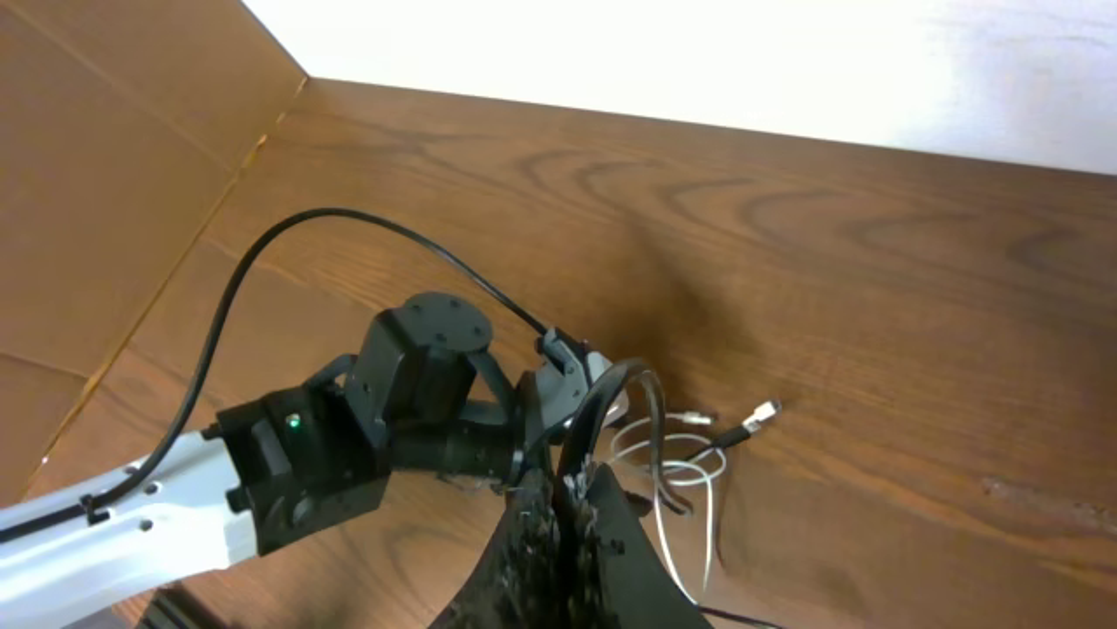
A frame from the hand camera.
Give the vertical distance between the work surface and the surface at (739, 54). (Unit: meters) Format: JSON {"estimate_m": 0.105}
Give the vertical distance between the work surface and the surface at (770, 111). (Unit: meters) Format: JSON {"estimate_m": 0.031}
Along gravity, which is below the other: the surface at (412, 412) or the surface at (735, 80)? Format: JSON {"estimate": "surface at (735, 80)"}
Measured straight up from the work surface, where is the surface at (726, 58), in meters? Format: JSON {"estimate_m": 0.098}
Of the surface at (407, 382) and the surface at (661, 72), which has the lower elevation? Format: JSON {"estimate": "surface at (661, 72)"}
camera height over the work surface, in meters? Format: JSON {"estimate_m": 0.544}
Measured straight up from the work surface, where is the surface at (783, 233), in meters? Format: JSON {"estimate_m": 0.000}
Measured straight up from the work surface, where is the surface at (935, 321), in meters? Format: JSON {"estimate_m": 0.000}
